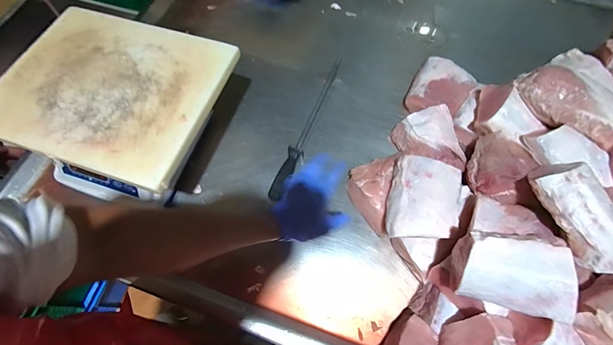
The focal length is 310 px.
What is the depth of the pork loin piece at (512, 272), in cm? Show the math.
Edge pixels: (447, 258), (578, 285)
Real size ≈ 19.9 cm
Size in the image = √((578 - 447)² + (285 - 258)²) = 134 px
Distance from the camera = focal length × real size / size in the image = 310 × 19.9 / 134 = 46.0 cm
